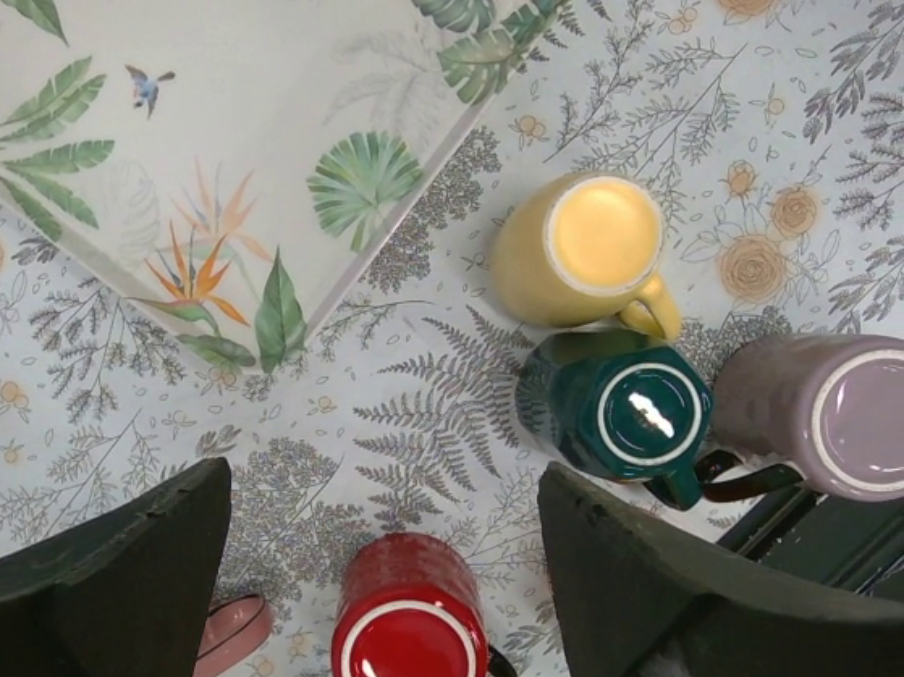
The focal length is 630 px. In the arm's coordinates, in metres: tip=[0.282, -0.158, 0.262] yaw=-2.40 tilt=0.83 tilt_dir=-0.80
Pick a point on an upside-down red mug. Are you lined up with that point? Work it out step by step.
Upside-down red mug: pixel (406, 643)
Spot straight below the gripper: (398, 410)
Gap right in the image ≈ 0.007 m
Gap up in the image ≈ -0.115 m
Image right, in the arm's axes = (cos(yaw), sin(yaw)) = (cos(-2.40), sin(-2.40)) = (-0.737, -0.675)
Image up, in the arm's axes = (-sin(yaw), cos(yaw)) = (0.675, -0.737)
Move = gap right * image right + gap up * image up = 0.007 * (-0.737, -0.675) + (-0.115) * (0.675, -0.737) = (-0.083, 0.080) m
Target = tip + move = (0.282, -0.158) + (-0.083, 0.080) = (0.199, -0.078) m
Distance to move = sqrt((-0.083)^2 + 0.080^2) = 0.115 m
Lined up (within 0.02 m)? 0.115 >= 0.02, so no
